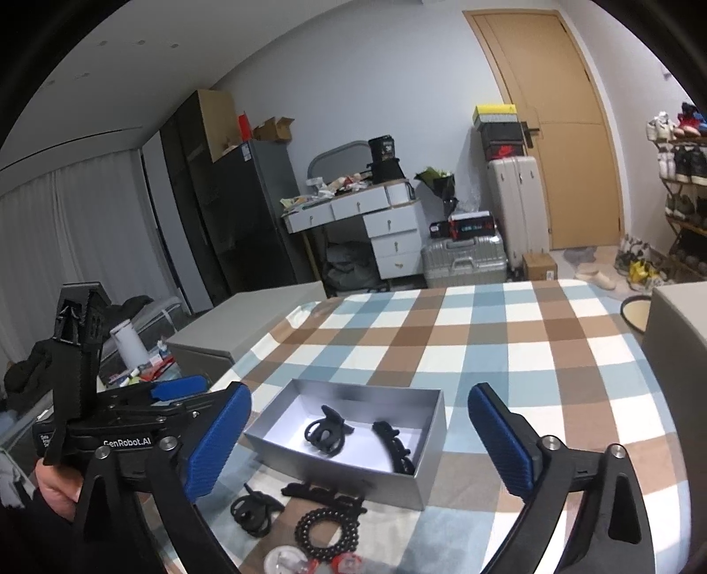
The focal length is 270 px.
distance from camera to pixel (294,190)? 2.199 m
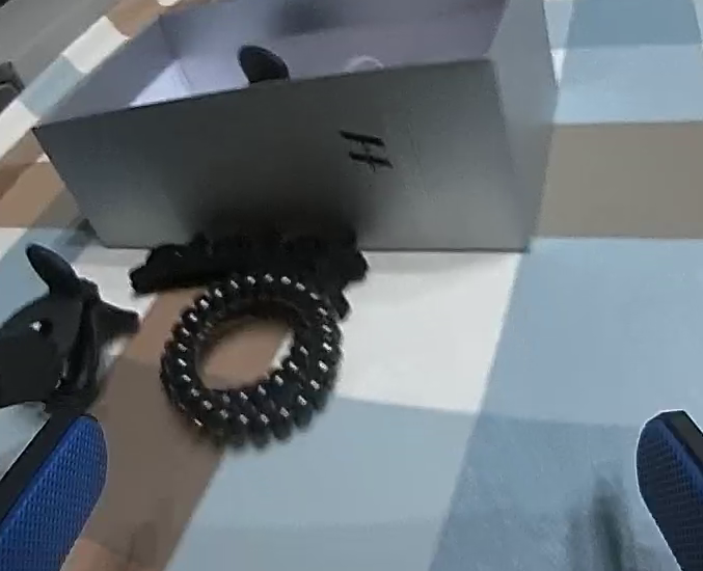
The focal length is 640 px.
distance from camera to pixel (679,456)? 0.092 m
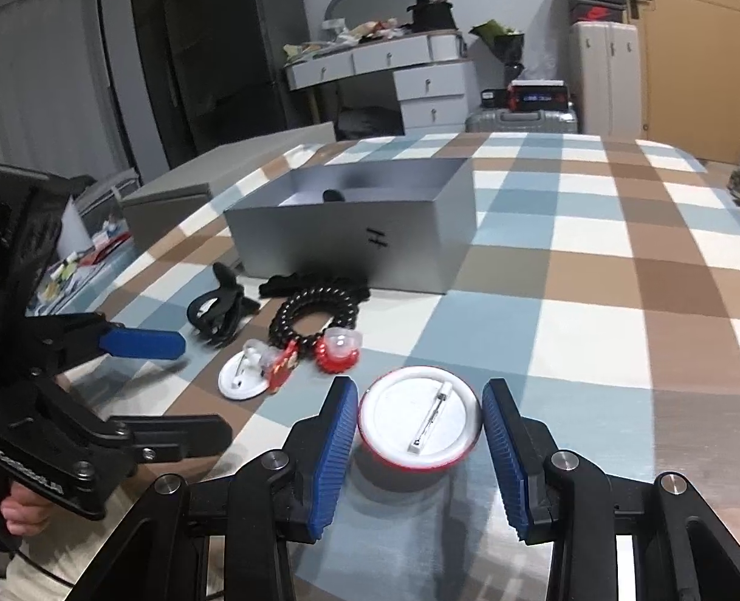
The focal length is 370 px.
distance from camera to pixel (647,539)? 0.050 m
